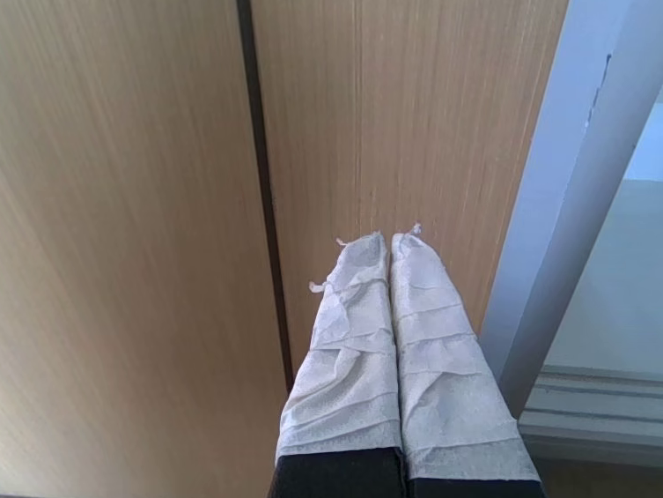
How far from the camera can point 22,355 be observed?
517 millimetres

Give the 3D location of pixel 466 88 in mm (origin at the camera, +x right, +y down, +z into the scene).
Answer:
(69, -82, 302)

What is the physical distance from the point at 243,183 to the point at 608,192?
1.055 feet

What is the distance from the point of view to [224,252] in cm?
40.0

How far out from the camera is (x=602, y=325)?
0.904 metres

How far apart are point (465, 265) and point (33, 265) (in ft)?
1.037

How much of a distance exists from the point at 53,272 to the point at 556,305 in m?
0.473

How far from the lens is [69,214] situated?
0.389 m

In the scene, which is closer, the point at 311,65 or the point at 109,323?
the point at 311,65

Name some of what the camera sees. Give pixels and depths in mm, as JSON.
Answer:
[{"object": "tan wood-grain door", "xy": [28, 178], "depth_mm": 370}]

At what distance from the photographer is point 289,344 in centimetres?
46.7

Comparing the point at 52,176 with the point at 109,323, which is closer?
the point at 52,176

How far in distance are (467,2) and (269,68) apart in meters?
0.102

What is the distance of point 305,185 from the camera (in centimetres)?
35.4

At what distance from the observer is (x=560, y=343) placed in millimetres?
879

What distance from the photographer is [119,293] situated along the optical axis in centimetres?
44.2

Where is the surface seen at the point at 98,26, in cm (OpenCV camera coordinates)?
(-11.8, -11.2, 29.6)

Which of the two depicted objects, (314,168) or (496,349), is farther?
(496,349)
